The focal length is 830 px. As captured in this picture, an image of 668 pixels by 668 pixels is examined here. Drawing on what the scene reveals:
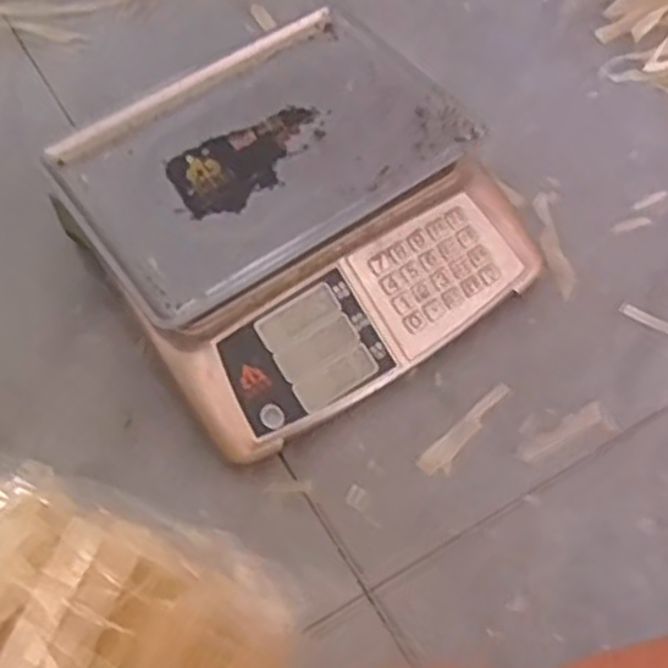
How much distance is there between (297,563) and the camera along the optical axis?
65.5cm

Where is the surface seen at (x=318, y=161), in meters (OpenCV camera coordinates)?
(-0.014, -0.153, 0.747)

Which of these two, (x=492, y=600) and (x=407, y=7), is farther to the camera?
(x=407, y=7)

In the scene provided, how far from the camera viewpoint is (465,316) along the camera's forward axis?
0.735 meters

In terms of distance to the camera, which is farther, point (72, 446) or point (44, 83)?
point (44, 83)

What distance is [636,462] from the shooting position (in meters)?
0.695

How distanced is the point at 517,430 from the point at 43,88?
0.676m

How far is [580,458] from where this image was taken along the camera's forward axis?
2.250 ft

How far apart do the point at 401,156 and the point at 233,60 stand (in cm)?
20.2

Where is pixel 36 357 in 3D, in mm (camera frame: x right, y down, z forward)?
(-277, 22, 771)

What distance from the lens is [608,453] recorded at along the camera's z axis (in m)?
0.697

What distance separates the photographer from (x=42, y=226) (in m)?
0.840

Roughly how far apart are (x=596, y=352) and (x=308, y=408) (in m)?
0.265

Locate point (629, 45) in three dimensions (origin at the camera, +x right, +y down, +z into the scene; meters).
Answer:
(0.327, -0.319, 0.942)

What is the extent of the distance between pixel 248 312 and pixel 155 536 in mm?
299

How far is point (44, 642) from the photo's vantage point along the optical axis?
1.233 feet

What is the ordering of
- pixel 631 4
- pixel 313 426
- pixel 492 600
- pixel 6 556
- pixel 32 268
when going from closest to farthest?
pixel 6 556, pixel 492 600, pixel 313 426, pixel 32 268, pixel 631 4

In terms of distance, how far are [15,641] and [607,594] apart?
1.457ft

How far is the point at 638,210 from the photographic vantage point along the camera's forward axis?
0.830 m

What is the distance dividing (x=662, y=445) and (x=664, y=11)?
0.530 metres

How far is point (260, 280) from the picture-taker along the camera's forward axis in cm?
69.2

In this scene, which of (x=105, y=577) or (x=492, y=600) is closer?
(x=105, y=577)

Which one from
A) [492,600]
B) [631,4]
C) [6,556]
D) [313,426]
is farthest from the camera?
[631,4]
